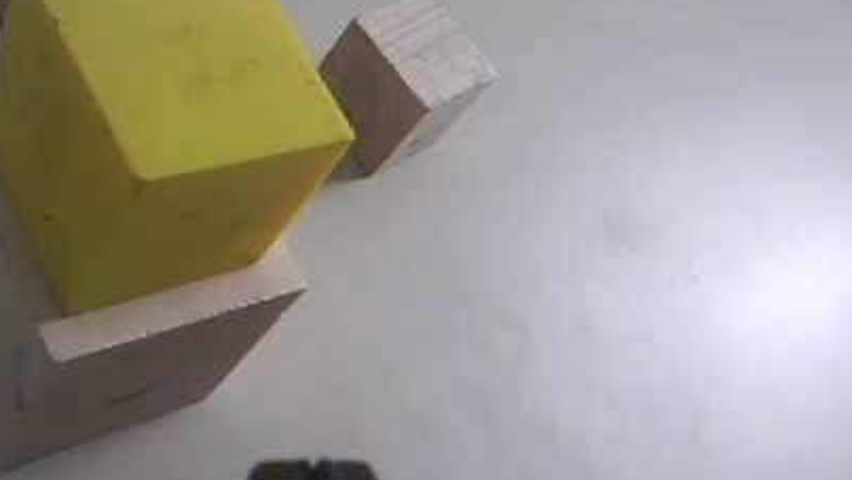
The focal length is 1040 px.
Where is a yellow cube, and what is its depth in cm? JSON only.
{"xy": [161, 123], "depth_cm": 21.9}
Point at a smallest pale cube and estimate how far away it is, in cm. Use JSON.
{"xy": [402, 70], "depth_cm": 41.2}
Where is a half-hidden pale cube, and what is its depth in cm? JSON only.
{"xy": [45, 381], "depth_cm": 25.5}
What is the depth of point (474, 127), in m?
0.49
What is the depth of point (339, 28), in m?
0.48
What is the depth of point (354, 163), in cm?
44.4
